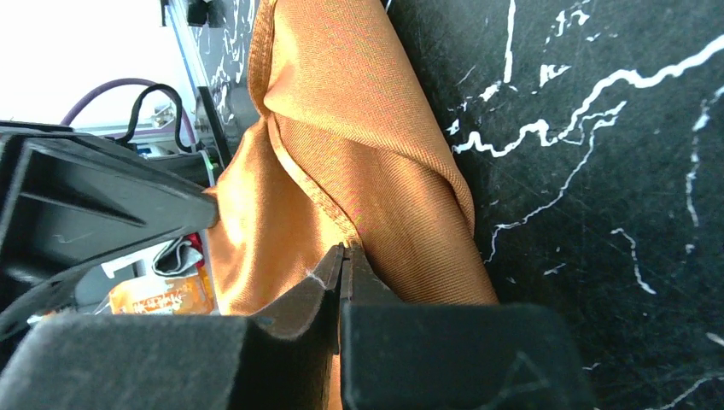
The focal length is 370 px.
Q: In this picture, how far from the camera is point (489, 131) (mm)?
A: About 92 millimetres.
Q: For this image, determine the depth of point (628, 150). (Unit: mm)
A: Around 67 millimetres.
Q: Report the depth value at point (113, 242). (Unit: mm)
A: That's 176 millimetres.
